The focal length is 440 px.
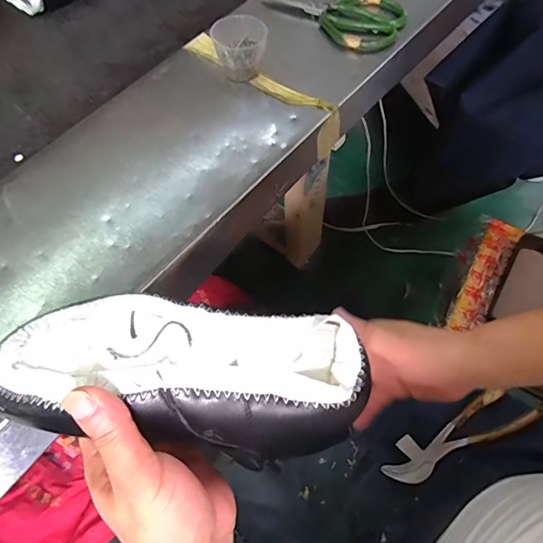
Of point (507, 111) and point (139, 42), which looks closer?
point (139, 42)

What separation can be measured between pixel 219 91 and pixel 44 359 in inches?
15.18

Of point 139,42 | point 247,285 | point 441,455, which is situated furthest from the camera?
point 247,285

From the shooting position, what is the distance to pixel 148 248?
1.420 ft

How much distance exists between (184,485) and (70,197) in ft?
1.11

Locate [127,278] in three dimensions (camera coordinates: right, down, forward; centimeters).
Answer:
(-13.6, 0.7, 41.5)

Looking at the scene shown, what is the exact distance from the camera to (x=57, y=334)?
27.4 centimetres

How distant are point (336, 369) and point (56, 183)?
0.37 metres

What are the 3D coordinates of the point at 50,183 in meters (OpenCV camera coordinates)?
(-0.235, -0.094, 0.467)

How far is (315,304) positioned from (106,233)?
741mm

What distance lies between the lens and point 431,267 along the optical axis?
3.593ft

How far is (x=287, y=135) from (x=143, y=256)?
206mm

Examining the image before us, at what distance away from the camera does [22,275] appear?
421 mm

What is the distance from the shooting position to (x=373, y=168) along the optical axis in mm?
1039

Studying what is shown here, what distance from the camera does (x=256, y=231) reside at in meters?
1.14

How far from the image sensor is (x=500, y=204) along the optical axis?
1.17m

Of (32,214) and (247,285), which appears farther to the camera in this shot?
(247,285)

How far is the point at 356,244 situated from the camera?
113.8 cm

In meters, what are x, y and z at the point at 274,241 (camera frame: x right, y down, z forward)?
(0.008, -0.079, 1.136)

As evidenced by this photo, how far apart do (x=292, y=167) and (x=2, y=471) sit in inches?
15.59

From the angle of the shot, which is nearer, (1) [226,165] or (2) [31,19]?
(1) [226,165]

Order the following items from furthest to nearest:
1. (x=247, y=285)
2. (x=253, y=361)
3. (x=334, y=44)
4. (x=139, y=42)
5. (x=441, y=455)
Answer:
1. (x=247, y=285)
2. (x=139, y=42)
3. (x=334, y=44)
4. (x=441, y=455)
5. (x=253, y=361)

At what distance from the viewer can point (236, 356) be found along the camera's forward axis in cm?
27.2
